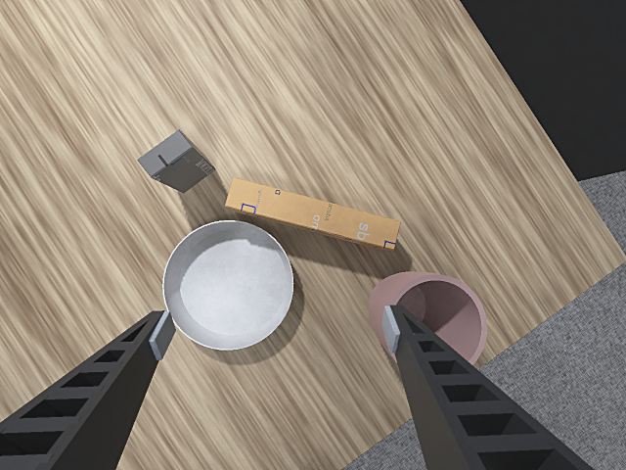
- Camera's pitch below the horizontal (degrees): 86
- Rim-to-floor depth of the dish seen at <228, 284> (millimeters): 18
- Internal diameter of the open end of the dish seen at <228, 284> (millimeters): 103
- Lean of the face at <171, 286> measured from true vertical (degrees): 18
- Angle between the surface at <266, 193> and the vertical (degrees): 90
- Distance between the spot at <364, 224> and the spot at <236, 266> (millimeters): 117
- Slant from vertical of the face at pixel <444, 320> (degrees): 7
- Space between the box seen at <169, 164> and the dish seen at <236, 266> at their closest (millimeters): 37
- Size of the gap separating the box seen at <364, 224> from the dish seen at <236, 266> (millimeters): 7
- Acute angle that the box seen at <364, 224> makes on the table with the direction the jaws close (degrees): 15
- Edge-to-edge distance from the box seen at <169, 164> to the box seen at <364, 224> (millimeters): 27
